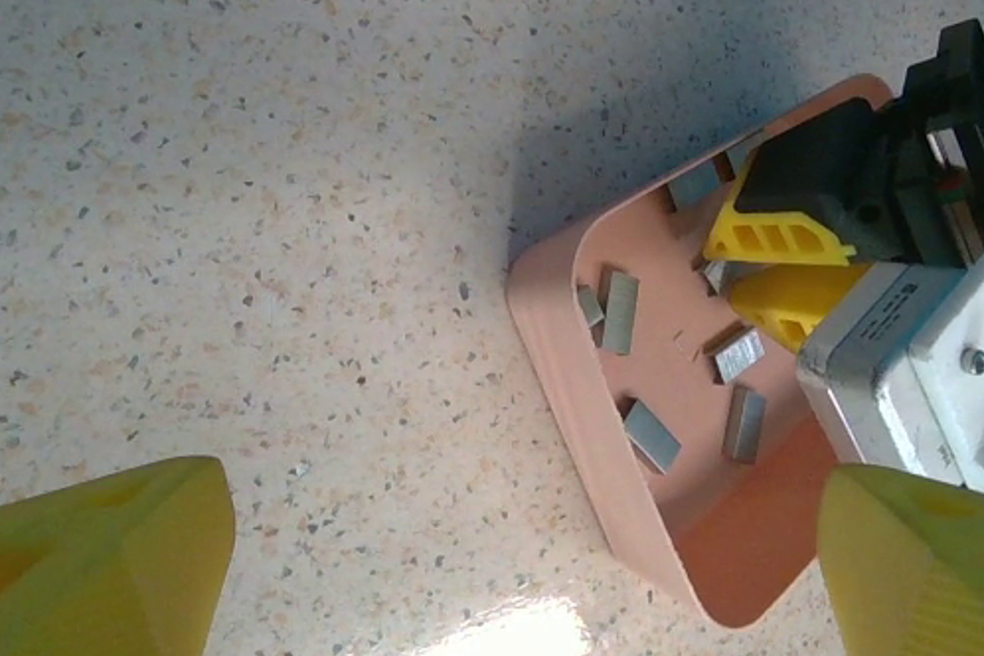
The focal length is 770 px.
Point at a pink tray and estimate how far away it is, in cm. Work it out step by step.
Location: (720, 532)
Edges: (622, 202), (784, 590)
Span in the image = √((784 - 622)² + (590 - 202)²) = 420 px
Physical span ≈ 13.5 cm
Depth = focal length × physical span / span in the image = 770 × 13.5 / 420 = 24.8 cm
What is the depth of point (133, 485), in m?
0.081
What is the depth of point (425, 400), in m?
0.223
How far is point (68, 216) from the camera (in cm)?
18.0
